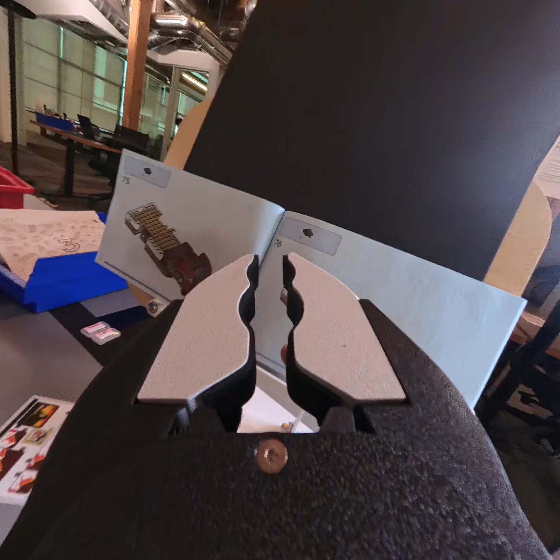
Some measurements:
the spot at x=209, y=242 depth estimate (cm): 23.7
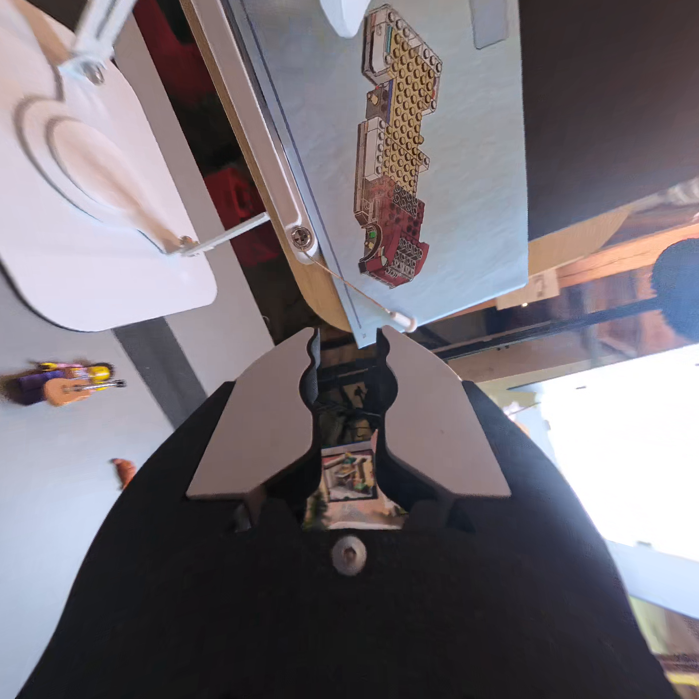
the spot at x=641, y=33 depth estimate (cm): 15.9
